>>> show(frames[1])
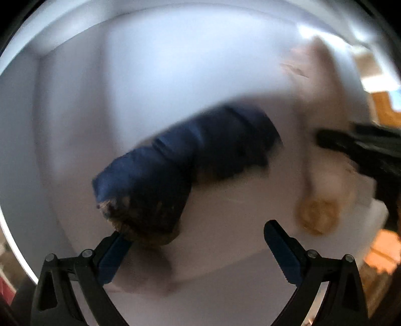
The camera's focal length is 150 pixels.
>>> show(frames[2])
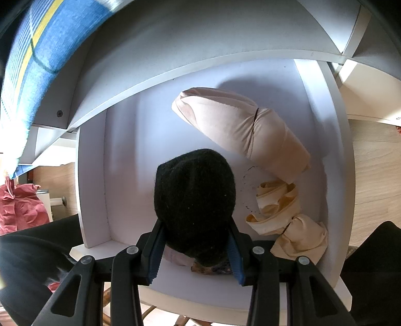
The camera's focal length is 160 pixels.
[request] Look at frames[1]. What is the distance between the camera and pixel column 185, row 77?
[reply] About 11.1 centimeters
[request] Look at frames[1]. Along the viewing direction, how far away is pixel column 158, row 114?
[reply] About 10.8 centimeters
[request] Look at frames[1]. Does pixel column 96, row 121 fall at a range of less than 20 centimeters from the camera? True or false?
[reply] True
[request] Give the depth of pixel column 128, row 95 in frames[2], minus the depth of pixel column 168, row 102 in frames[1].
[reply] 8.2 centimeters
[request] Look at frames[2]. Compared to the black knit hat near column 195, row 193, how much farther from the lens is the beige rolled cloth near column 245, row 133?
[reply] About 6.4 centimeters
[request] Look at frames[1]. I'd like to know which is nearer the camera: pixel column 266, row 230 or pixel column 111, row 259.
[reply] Pixel column 111, row 259
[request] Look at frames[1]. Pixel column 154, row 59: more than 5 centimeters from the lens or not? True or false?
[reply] True
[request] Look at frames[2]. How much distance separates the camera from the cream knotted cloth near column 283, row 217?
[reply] About 15.8 centimeters
